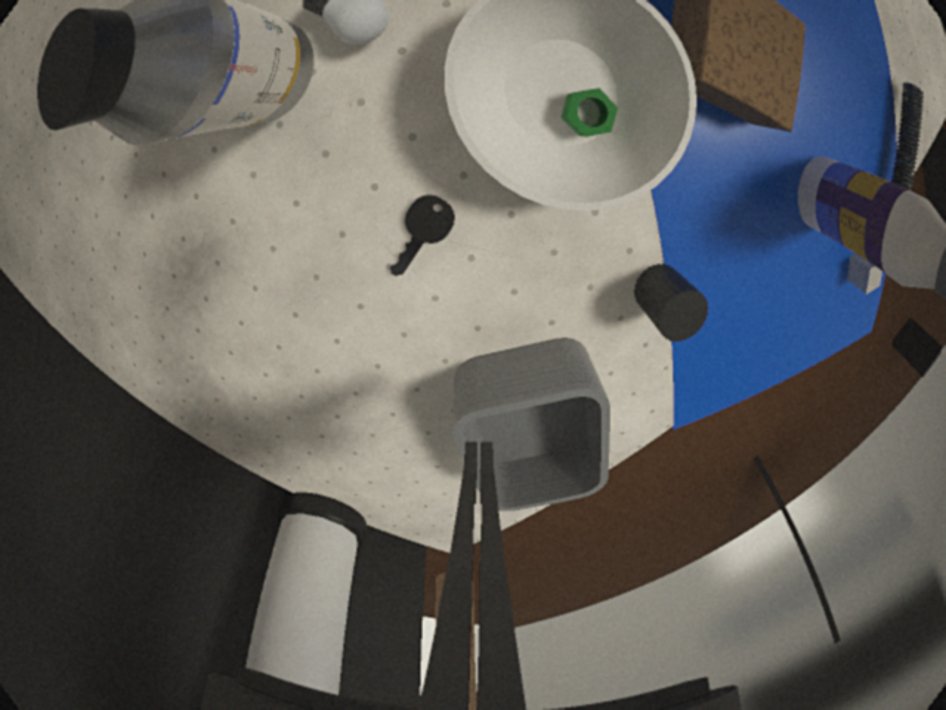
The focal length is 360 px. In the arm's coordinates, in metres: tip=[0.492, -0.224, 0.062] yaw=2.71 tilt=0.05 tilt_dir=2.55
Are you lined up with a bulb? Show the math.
Bulb: at (352, 18)
Where the gripper would land: (474, 343)
Gap right in the picture ~ -0.044 m
Gap up in the picture ~ 0.158 m
Picture right, in the arm's axes = (cos(yaw), sin(yaw)) = (cos(2.71), sin(2.71)) = (-0.908, 0.418)
Picture up, in the arm's axes = (-sin(yaw), cos(yaw)) = (-0.418, -0.908)
Move = gap right * picture right + gap up * picture up = -0.044 * (-0.908, 0.418) + 0.158 * (-0.418, -0.908) = (-0.026, -0.162) m
Target = tip + move = (0.492, -0.224) + (-0.026, -0.162) = (0.466, -0.386) m
Length of the move = sqrt((-0.026)**2 + (-0.162)**2) = 0.164 m
Lined up (within 0.02 m)? 0.164 >= 0.02, so no
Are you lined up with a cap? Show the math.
Cap: at (670, 302)
Where the gripper would land: (474, 343)
Gap right in the picture ~ 0.088 m
Gap up in the picture ~ 0.044 m
Picture right, in the arm's axes = (cos(yaw), sin(yaw)) = (cos(2.71), sin(2.71)) = (-0.908, 0.418)
Picture up, in the arm's axes = (-sin(yaw), cos(yaw)) = (-0.418, -0.908)
Move = gap right * picture right + gap up * picture up = 0.088 * (-0.908, 0.418) + 0.044 * (-0.418, -0.908) = (-0.098, -0.003) m
Target = tip + move = (0.492, -0.224) + (-0.098, -0.003) = (0.394, -0.227) m
Length of the move = sqrt((-0.098)**2 + (-0.003)**2) = 0.098 m
Lined up (within 0.02 m)? 0.098 >= 0.02, so no
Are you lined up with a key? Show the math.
Key: at (423, 228)
Where the gripper would land: (474, 343)
Gap right in the picture ~ -0.023 m
Gap up in the picture ~ 0.065 m
Picture right, in the arm's axes = (cos(yaw), sin(yaw)) = (cos(2.71), sin(2.71)) = (-0.908, 0.418)
Picture up, in the arm's axes = (-sin(yaw), cos(yaw)) = (-0.418, -0.908)
Move = gap right * picture right + gap up * picture up = -0.023 * (-0.908, 0.418) + 0.065 * (-0.418, -0.908) = (-0.006, -0.069) m
Target = tip + move = (0.492, -0.224) + (-0.006, -0.069) = (0.486, -0.293) m
Length of the move = sqrt((-0.006)**2 + (-0.069)**2) = 0.069 m
Lined up (within 0.02 m)? 0.069 >= 0.02, so no
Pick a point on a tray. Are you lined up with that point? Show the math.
Tray: at (538, 435)
Where the gripper would land: (474, 343)
Gap right in the picture ~ 0.043 m
Gap up in the picture ~ -0.074 m
Picture right, in the arm's axes = (cos(yaw), sin(yaw)) = (cos(2.71), sin(2.71)) = (-0.908, 0.418)
Picture up, in the arm's axes = (-sin(yaw), cos(yaw)) = (-0.418, -0.908)
Move = gap right * picture right + gap up * picture up = 0.043 * (-0.908, 0.418) + (-0.074) * (-0.418, -0.908) = (-0.008, 0.085) m
Target = tip + move = (0.492, -0.224) + (-0.008, 0.085) = (0.484, -0.139) m
Length of the move = sqrt((-0.008)**2 + 0.085**2) = 0.085 m
Lined up (within 0.02 m)? 0.085 >= 0.02, so no
